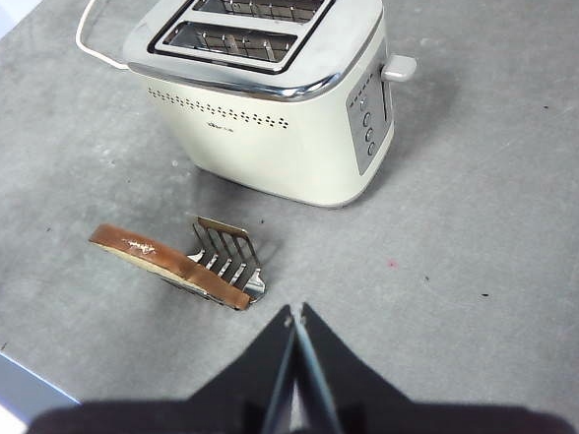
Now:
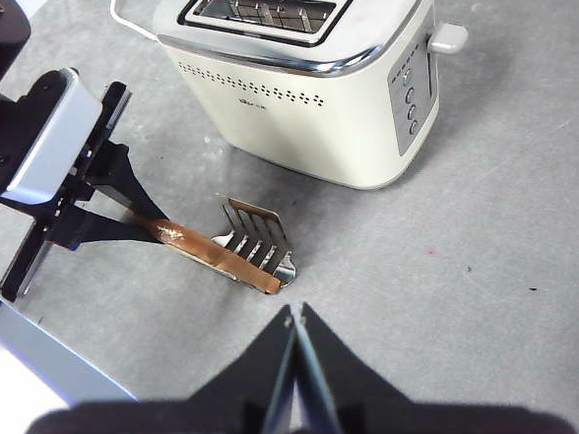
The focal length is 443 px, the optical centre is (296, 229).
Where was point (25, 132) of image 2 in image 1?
moved
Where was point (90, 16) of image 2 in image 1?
[55, 45]
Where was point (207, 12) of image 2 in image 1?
[176, 42]
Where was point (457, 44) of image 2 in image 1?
[408, 74]
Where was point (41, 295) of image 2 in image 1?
[4, 321]
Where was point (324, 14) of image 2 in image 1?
[286, 45]
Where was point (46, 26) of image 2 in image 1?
[10, 54]
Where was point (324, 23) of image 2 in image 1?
[287, 53]
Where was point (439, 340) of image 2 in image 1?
[402, 346]
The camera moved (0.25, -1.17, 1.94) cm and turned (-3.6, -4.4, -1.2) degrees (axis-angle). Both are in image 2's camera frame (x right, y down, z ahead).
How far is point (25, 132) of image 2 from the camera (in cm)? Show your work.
In image 1: it moved, so can't triangulate
Depth ≈ 23.2 cm
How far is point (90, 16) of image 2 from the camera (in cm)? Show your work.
In image 1: (55, 45)
Lens distortion: small
With the camera's turn undone = (55, 45) rotated by (3.6, 4.4, 1.2) degrees = (95, 15)
Shift in x = 95 - 90 = 5 px, too small to triangulate
Depth ≈ 83.0 cm
